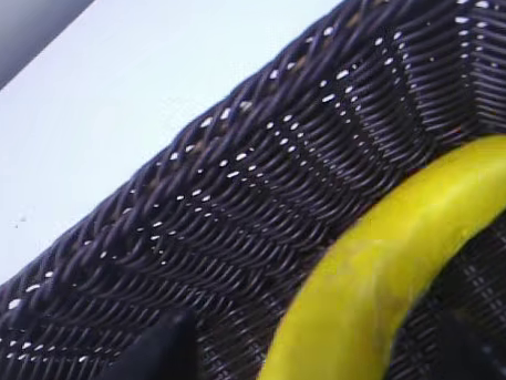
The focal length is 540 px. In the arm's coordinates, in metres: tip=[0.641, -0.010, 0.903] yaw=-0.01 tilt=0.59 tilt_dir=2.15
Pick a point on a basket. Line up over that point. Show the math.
Basket: at (457, 50)
Where the gripper would land: (420, 311)
Offset right in the image ≈ 0.024 m
Offset up in the image ≈ 0.109 m
Image right, in the arm's axes = (cos(yaw), sin(yaw)) = (cos(-0.01), sin(-0.01)) = (1.000, -0.010)
Image up, in the arm's axes = (-sin(yaw), cos(yaw)) = (0.010, 1.000)
Move = offset right × image right + offset up × image up = 0.024 × (1.000, -0.010) + 0.109 × (0.010, 1.000) = (0.025, 0.109) m
Target = tip + move = (0.641, -0.010) + (0.025, 0.109) = (0.666, 0.099) m
Distance to move = √(0.025² + 0.109²) = 0.112 m
Already lined up (within 0.02 m)? 0.112 ≥ 0.02, so no
